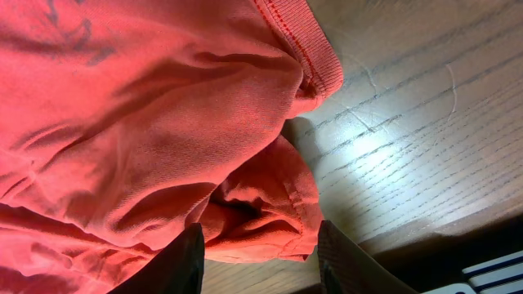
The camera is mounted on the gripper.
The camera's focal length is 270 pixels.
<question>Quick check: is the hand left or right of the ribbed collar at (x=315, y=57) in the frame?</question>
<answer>Left.</answer>
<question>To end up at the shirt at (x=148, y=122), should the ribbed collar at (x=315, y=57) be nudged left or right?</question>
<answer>Left.</answer>
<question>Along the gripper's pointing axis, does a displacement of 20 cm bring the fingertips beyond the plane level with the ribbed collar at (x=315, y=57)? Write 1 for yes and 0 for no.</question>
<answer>1</answer>
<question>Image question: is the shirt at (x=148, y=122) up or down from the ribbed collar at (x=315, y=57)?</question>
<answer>Down.</answer>
